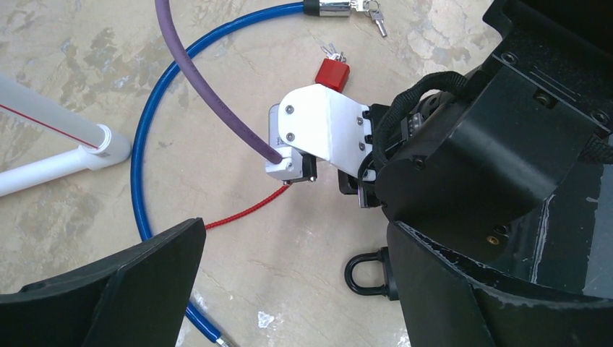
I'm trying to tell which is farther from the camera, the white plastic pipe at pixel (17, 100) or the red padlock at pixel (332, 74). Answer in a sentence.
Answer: The red padlock is deeper.
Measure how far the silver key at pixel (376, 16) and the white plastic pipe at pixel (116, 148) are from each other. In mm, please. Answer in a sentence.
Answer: I get 354 mm.
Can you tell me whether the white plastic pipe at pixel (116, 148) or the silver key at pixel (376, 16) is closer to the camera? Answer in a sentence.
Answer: The white plastic pipe is in front.
